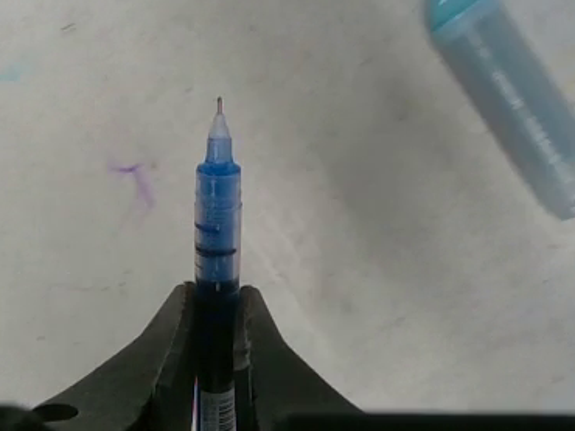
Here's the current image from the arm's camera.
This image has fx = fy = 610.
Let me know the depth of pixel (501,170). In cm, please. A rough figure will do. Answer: About 22 centimeters
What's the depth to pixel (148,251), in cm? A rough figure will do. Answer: About 26 centimeters
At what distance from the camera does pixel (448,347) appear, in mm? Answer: About 240 millimeters
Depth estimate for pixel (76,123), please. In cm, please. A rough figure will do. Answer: About 25 centimeters
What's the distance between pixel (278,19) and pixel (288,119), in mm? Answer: About 37 millimeters
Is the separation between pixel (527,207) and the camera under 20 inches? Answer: Yes
